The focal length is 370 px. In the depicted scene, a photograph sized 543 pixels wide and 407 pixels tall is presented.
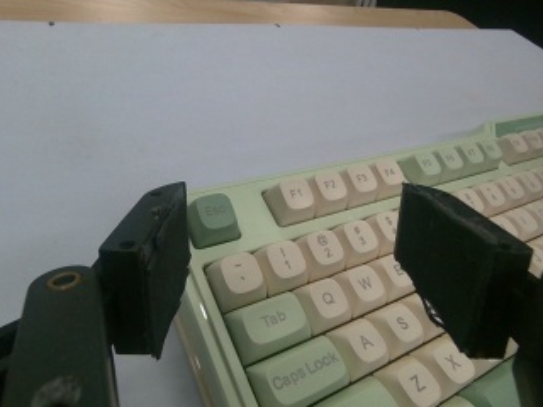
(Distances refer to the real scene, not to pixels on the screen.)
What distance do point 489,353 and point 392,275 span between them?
78 mm

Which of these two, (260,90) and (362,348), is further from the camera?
(260,90)

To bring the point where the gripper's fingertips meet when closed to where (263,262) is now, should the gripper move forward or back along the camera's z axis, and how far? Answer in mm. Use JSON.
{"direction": "forward", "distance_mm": 26}

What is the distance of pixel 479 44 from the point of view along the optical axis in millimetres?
471

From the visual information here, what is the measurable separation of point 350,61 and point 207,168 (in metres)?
0.209

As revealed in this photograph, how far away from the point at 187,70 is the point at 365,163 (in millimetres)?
158

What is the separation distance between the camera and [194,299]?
130 mm

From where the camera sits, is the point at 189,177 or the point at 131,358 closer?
the point at 131,358

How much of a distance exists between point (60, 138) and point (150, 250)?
162 mm

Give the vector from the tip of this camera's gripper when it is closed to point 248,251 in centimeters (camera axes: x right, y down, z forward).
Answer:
(-1.4, 1.7, 3.5)

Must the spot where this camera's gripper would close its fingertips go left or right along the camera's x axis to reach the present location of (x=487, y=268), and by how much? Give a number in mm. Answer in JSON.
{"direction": "right", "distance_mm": 36}

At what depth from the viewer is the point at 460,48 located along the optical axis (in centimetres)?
44.5

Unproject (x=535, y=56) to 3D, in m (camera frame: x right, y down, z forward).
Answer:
(0.342, -0.191, 0.490)

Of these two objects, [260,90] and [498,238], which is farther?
[260,90]

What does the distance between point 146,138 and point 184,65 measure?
90 mm

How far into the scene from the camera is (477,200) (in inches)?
7.71

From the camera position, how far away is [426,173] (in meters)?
0.196

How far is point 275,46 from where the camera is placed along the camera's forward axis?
0.332m

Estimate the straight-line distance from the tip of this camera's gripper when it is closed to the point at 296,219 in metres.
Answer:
0.049

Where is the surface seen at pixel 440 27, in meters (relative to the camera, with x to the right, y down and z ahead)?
(0.235, -0.245, 0.521)

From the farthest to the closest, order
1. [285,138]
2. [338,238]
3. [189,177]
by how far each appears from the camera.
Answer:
[285,138], [189,177], [338,238]

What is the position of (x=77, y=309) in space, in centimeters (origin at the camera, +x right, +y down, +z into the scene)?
(-3.2, 1.8, 6.0)

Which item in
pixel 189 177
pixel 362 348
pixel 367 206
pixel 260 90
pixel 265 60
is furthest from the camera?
pixel 265 60

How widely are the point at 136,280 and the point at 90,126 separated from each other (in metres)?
0.172

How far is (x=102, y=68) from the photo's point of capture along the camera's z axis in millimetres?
248

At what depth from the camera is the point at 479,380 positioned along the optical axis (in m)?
0.138

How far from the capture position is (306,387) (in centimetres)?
11.6
